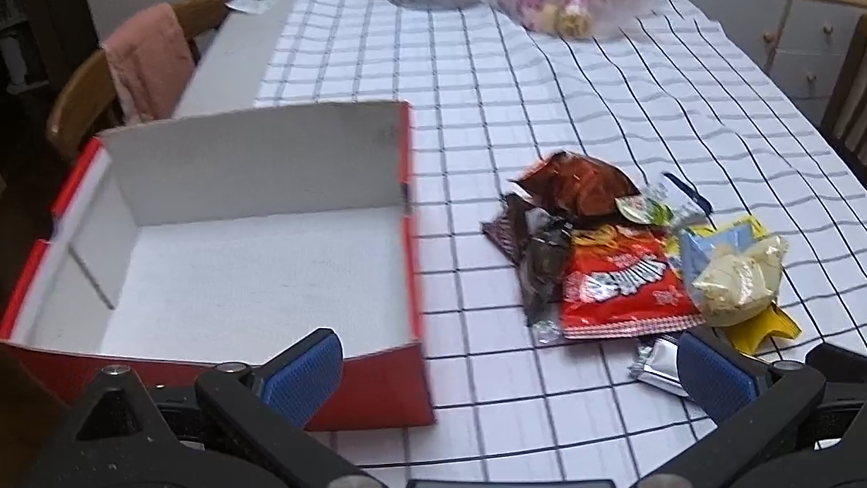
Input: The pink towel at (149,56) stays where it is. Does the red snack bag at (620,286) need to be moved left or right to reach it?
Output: Left
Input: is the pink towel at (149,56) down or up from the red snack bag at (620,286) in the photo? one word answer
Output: Up
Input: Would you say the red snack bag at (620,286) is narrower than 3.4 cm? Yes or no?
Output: No
